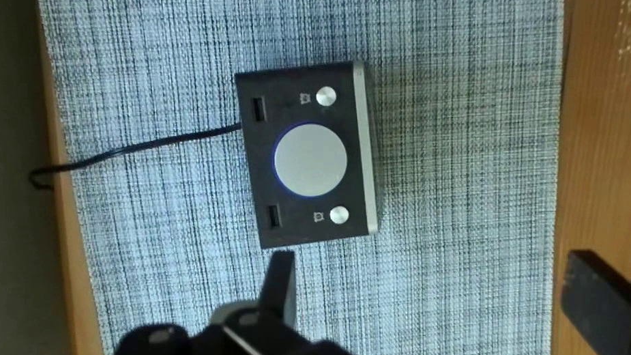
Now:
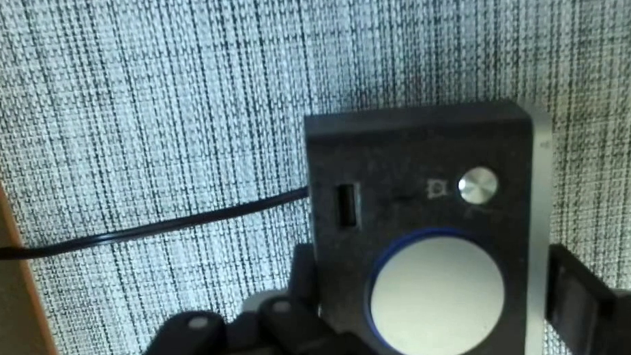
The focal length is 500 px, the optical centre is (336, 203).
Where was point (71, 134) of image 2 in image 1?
[108, 90]
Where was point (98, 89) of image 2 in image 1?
[127, 64]
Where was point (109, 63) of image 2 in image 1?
[137, 50]
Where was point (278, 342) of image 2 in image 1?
on the gripper
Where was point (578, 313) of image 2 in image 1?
on the gripper
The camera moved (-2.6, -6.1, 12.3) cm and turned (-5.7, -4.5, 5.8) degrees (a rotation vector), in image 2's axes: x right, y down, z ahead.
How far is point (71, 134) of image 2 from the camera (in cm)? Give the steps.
Match in image 1: (108, 90)
Lens distortion: small
Corrected for the turn = (108, 90) rotated by (5.7, 4.5, -5.8) degrees = (136, 63)
Disparity in y = 63 − 134 = -71 px
Pixels from centre = 63 − 203 = -140 px
Depth = (focal length × move down − pixels from centre × move ahead) / disparity = (500 × (-6.1) − (-140) × 12.3) / (-71) = (-3050 − (-1722)) / (-71) = -1328 / (-71) = 18.7 cm
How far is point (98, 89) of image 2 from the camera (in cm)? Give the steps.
Match in image 1: (127, 64)
Lens distortion: small
Corrected for the turn = (127, 64) rotated by (5.7, 4.5, -5.8) degrees = (151, 34)
Disparity in y = 34 − 89 = -55 px
Pixels from centre = 34 − 203 = -169 px
Depth = (focal length × move down − pixels from centre × move ahead) / disparity = (500 × (-6.1) − (-169) × 12.3) / (-55) = (-3050 − (-2078.7)) / (-55) = -971.3 / (-55) = 17.7 cm
